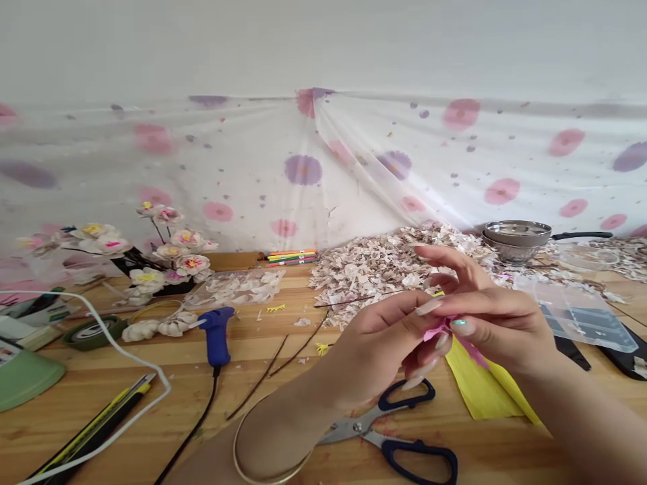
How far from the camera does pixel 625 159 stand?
1.266 ft

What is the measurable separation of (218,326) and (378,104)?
24.95 inches

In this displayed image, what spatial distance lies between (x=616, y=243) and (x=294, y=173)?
1.026 metres

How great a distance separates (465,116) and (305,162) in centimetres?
38.3

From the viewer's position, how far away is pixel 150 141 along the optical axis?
21.53 inches

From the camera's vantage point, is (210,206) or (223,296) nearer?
(223,296)

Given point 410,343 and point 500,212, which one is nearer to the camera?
point 410,343

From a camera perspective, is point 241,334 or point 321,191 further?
point 321,191

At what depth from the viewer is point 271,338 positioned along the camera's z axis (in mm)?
422

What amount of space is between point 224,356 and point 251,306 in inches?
5.32

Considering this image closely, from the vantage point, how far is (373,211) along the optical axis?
58.3 cm

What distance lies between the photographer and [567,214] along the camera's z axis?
501mm

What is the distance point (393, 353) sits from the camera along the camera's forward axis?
0.112m

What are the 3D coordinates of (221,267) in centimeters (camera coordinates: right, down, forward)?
(-28.1, 9.6, 68.8)

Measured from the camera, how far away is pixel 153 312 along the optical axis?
575mm

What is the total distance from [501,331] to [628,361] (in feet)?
1.333

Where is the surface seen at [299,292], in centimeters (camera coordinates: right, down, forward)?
(-5.0, 15.8, 53.1)

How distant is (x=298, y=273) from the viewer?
23.93 inches

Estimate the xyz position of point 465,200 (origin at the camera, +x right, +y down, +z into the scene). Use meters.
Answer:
(0.396, -0.158, 0.522)

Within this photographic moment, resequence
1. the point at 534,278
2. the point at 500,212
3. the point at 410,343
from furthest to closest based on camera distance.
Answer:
the point at 500,212, the point at 534,278, the point at 410,343

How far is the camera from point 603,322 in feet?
0.927

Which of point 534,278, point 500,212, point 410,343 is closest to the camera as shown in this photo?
point 410,343

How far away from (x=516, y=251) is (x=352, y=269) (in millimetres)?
450
